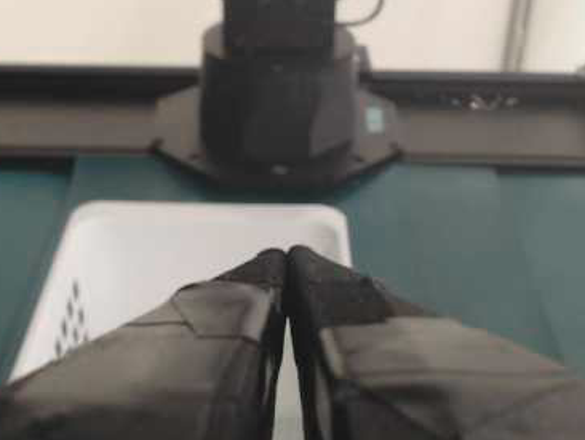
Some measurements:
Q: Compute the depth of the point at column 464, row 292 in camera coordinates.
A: approximately 65.1 centimeters
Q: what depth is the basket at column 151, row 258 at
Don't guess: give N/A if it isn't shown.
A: approximately 52.2 centimeters
